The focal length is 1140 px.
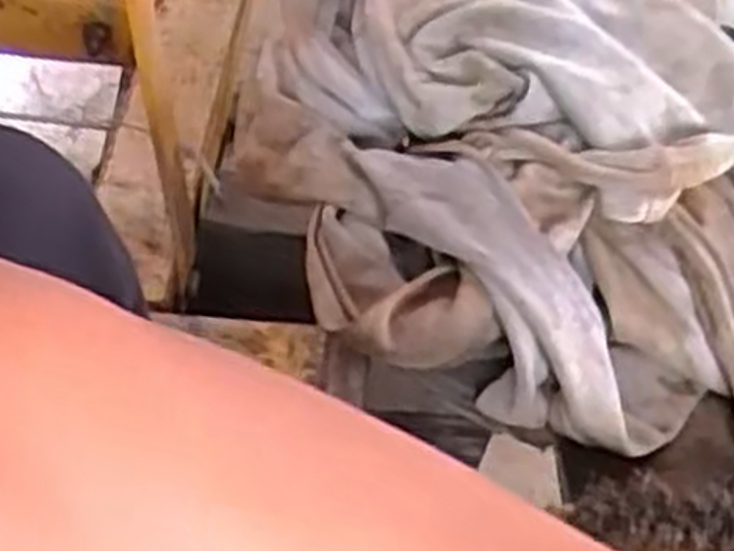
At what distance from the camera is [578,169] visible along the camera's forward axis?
482mm

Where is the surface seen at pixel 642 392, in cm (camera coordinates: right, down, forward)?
(12.1, 5.2, 51.4)

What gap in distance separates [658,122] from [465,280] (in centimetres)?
10.6

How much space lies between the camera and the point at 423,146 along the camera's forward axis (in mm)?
544

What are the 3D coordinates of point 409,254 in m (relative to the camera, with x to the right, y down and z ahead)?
(0.018, -0.009, 0.502)

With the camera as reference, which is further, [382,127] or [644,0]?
[382,127]

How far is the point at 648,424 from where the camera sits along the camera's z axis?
1.633ft

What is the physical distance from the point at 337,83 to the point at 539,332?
0.191m

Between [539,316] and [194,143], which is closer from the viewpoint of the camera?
[539,316]

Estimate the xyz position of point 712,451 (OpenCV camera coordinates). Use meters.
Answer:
(0.150, 0.077, 0.509)

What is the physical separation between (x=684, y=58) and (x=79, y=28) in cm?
56.1

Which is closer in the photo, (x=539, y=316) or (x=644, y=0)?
(x=539, y=316)

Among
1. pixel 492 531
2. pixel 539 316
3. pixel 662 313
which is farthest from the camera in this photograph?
pixel 662 313

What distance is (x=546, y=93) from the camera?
497 mm

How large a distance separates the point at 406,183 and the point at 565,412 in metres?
0.121

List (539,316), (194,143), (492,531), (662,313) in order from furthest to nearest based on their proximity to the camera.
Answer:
(194,143)
(662,313)
(539,316)
(492,531)

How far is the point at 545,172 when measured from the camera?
51.2 centimetres

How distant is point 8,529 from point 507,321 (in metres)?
0.267

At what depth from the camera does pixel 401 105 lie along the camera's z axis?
21.84 inches

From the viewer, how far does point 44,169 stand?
42.4cm

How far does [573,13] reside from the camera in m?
0.527

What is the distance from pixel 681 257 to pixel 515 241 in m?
0.079

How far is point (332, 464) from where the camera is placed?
9.86 inches
